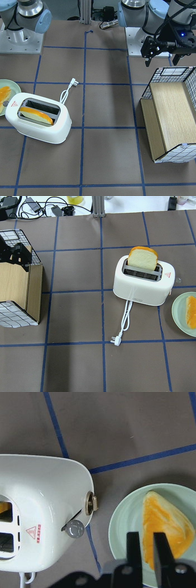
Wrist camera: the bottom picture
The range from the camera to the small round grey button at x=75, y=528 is 331 millimetres.
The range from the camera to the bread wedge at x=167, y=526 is 418 millimetres.
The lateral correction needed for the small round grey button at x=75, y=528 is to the left.
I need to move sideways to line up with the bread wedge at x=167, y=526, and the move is 53 millimetres right.
